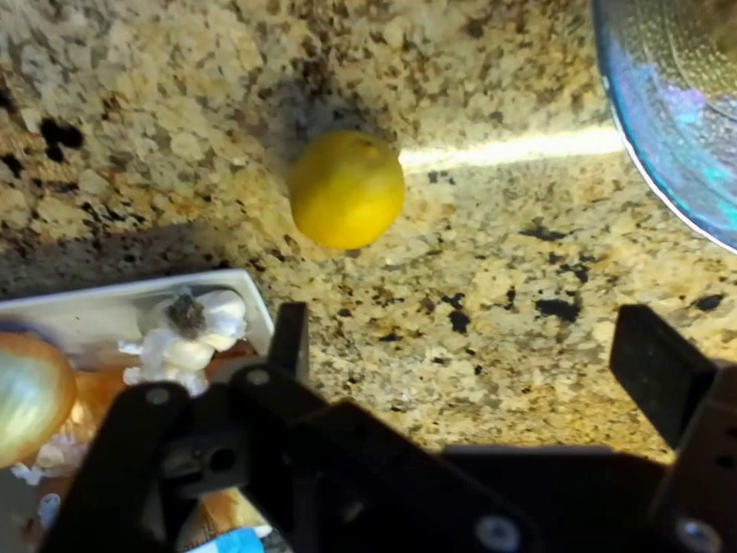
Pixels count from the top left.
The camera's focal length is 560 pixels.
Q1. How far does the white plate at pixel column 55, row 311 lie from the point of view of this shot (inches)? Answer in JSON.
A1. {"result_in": 14.6}

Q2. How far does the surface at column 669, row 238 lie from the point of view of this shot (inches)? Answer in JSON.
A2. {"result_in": 13.3}

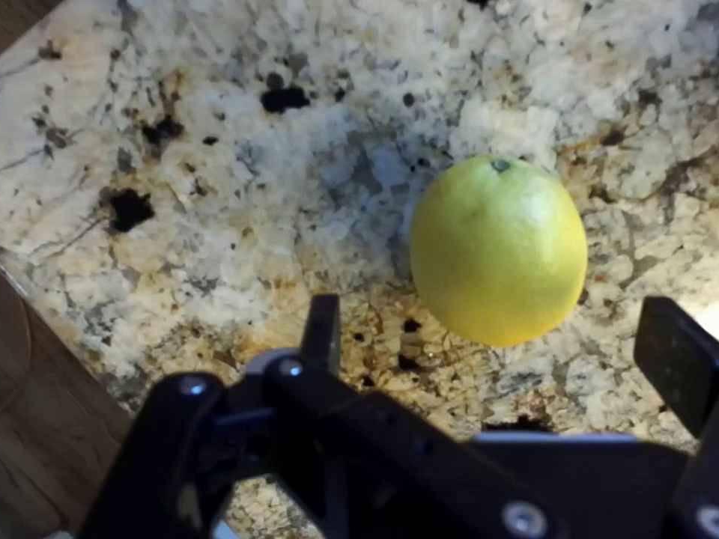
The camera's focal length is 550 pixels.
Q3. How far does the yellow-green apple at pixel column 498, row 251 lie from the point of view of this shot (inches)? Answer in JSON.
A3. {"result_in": 6.2}

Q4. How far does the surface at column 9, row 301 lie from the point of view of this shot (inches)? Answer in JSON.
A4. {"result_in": 52.2}

